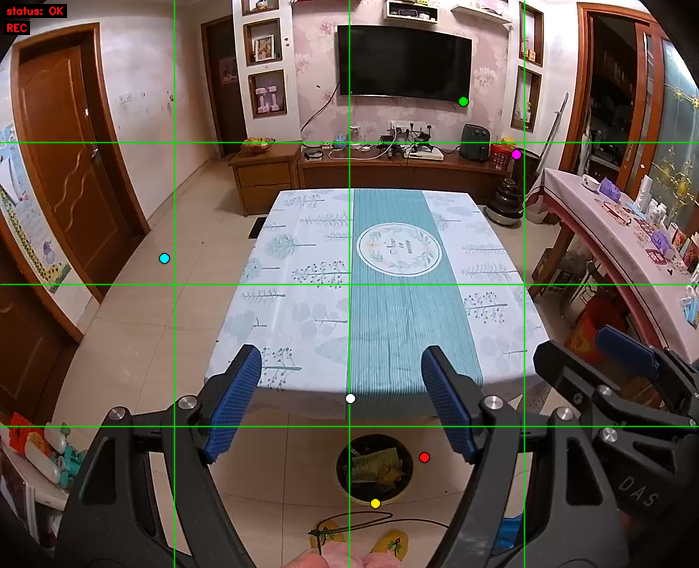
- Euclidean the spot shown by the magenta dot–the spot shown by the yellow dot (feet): 8
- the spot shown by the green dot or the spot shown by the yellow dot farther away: spot shown by the green dot
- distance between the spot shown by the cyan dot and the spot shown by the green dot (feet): 9
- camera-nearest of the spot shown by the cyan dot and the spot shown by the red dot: spot shown by the red dot
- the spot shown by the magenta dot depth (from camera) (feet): 6
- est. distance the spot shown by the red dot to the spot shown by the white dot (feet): 2
